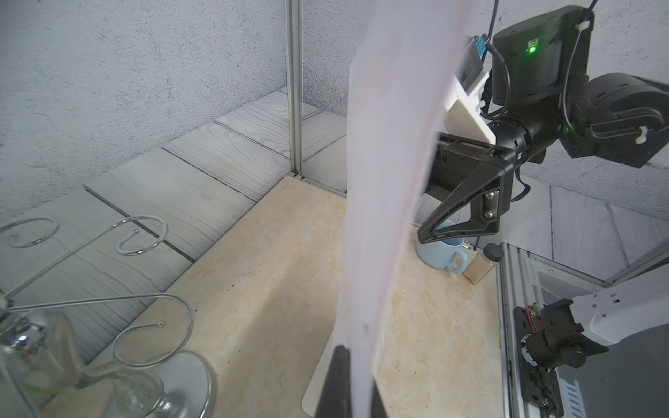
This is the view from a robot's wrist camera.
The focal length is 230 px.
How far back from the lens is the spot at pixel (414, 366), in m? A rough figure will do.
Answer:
0.45 metres
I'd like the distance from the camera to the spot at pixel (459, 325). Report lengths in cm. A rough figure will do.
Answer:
52 centimetres
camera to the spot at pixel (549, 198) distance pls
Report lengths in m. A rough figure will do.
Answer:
0.60 metres
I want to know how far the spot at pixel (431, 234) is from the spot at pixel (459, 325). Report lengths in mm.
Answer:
422 millimetres
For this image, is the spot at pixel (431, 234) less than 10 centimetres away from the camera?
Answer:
no
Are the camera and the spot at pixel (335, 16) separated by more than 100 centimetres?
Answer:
no
